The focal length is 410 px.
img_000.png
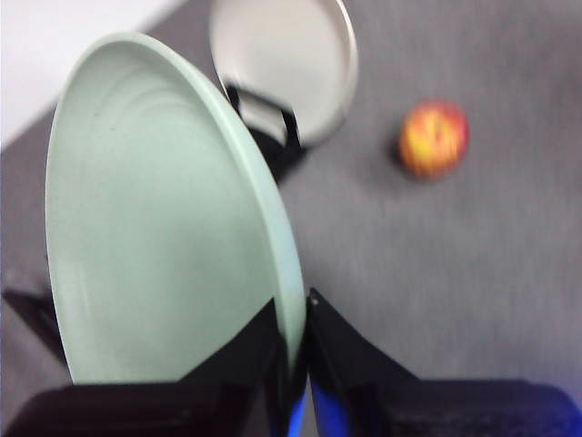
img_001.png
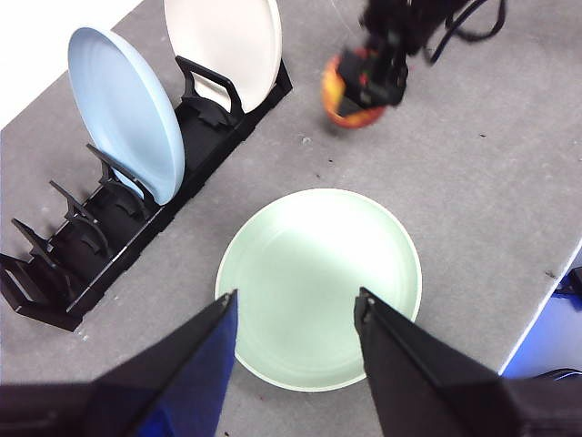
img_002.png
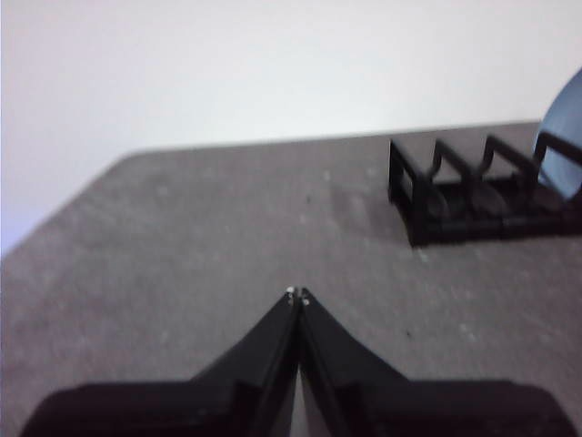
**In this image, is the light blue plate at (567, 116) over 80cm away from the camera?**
no

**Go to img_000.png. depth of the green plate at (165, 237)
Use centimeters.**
approximately 18.7cm

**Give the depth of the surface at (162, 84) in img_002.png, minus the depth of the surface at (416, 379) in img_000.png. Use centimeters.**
63.5cm

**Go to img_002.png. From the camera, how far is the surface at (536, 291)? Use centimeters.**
approximately 33.7cm

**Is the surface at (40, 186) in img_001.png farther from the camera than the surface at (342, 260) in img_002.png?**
yes

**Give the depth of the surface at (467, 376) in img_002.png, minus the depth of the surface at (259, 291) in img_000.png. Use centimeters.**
12.4cm

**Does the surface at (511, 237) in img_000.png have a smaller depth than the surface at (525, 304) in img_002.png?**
no

